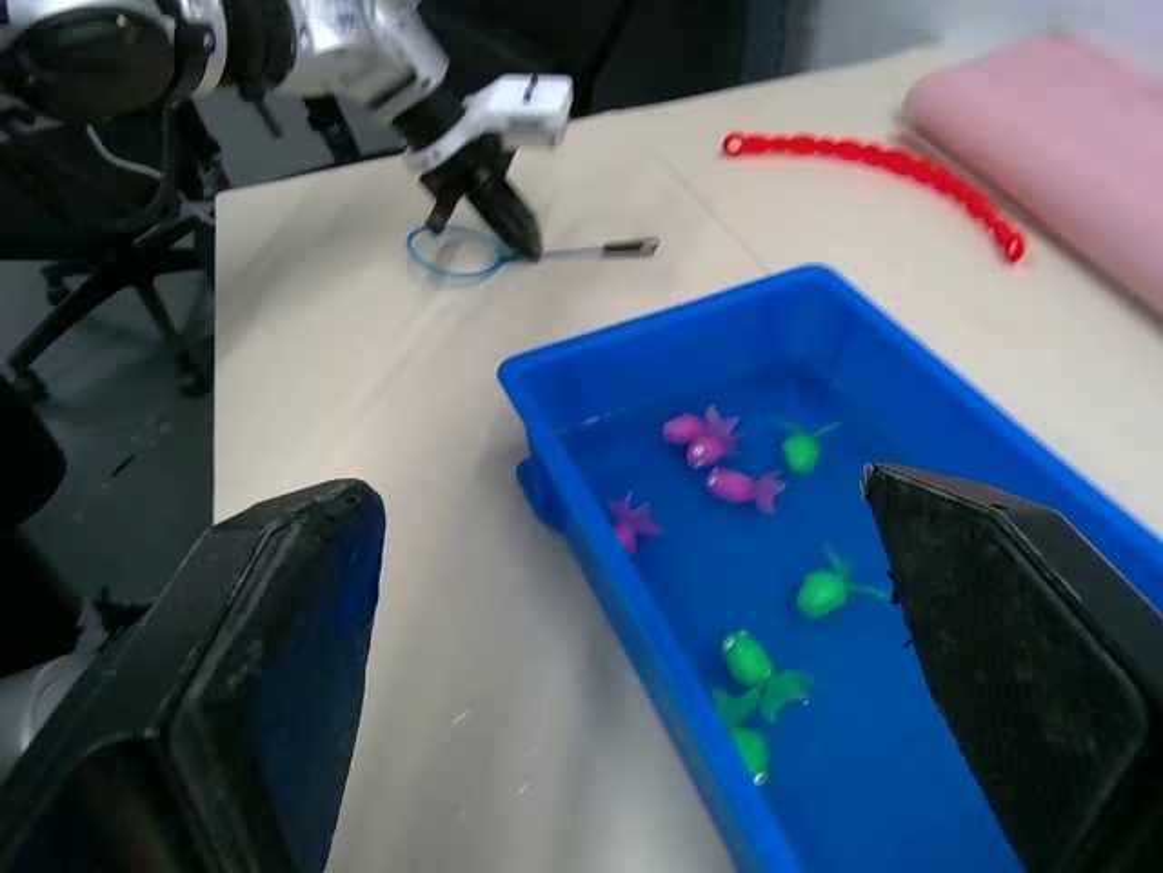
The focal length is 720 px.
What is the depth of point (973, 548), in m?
0.07
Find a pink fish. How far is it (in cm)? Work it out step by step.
Position in the image: (733, 486)
Edge pixels: (709, 489), (781, 492)
Apparent span = sqrt((781 - 709)^2 + (492 - 489)^2) = 72 px
Real span ≈ 3.6 cm
Depth = focal length * real span / apparent span = 720 * 3.6 / 72 = 36.0 cm
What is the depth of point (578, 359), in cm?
34.9
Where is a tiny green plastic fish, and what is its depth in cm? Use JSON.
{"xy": [825, 590], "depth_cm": 30.2}
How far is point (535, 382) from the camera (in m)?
0.34
